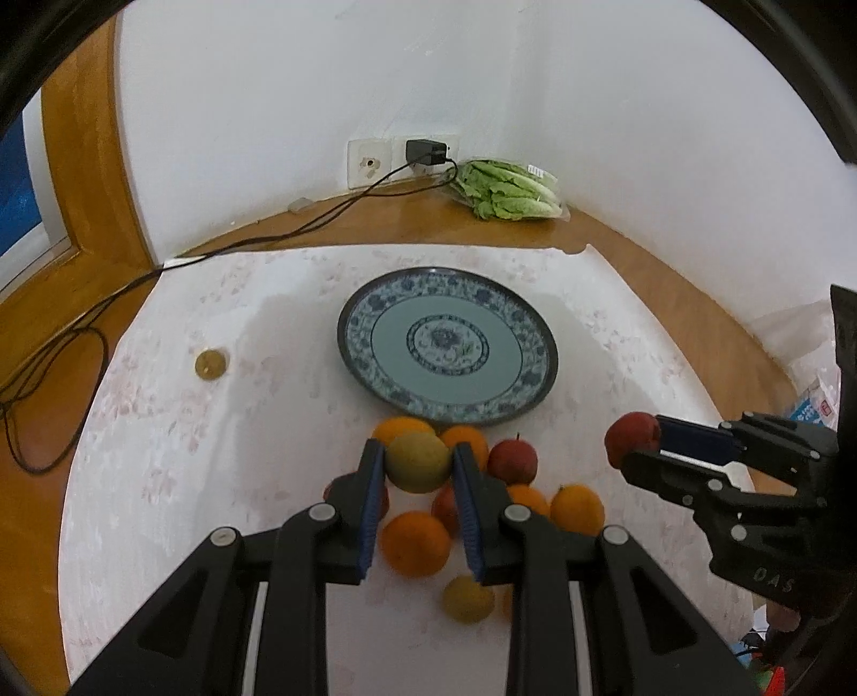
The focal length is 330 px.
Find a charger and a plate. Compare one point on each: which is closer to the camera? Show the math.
Charger: at (426, 151), depth ~ 47.1 cm
Plate: at (375, 300), depth ~ 28.0 cm
Depths: 28.0 < 47.1
Answer: plate
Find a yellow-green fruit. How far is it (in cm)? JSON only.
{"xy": [418, 462], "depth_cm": 10.9}
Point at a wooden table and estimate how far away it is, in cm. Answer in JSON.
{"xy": [670, 279], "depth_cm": 45.6}
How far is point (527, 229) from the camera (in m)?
0.462
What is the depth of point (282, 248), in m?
0.363
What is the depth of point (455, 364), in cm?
24.9
